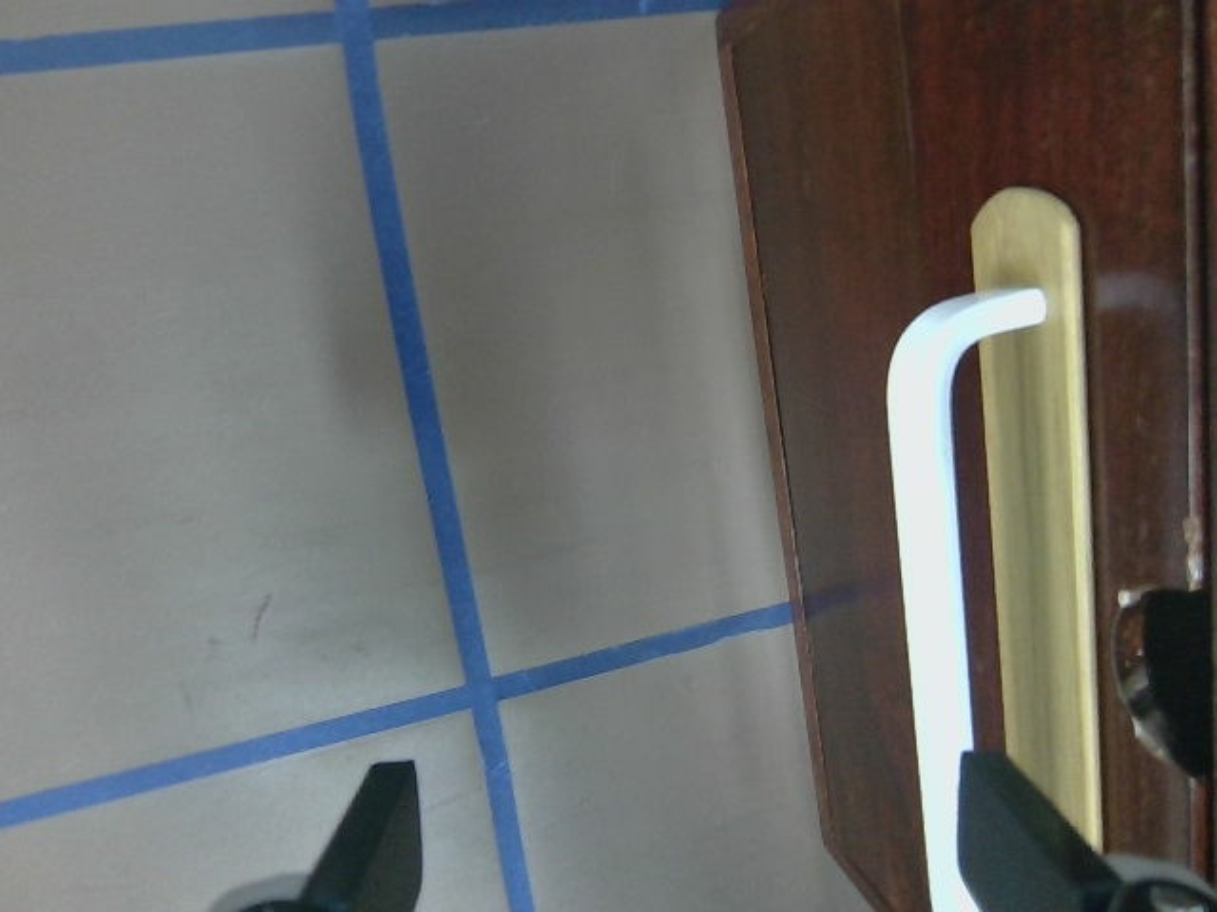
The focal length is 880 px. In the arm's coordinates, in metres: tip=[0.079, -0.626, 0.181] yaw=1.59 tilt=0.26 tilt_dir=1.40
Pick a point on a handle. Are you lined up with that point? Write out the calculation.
Handle: at (930, 572)
Going straight down, the gripper lands at: (527, 539)
Error right in the image: about 0.064 m
Error up in the image: about 0.026 m (measured parallel to the ground, though from here the point appears below the landing spot)
Image right, in the arm's axes = (cos(yaw), sin(yaw)) = (cos(1.59), sin(1.59)) = (-0.019, 1.000)
Image up, in the arm's axes = (-sin(yaw), cos(yaw)) = (-1.000, -0.019)
Move = error right * image right + error up * image up = 0.064 * (-0.019, 1.000) + 0.026 * (-1.000, -0.019) = (-0.027, 0.064) m
New position = tip + move = (0.079, -0.626) + (-0.027, 0.064) = (0.052, -0.562) m
Distance to move = sqrt((-0.027)^2 + 0.064^2) = 0.069 m
Lined up (within 0.02 m)? 0.069 >= 0.02, so no
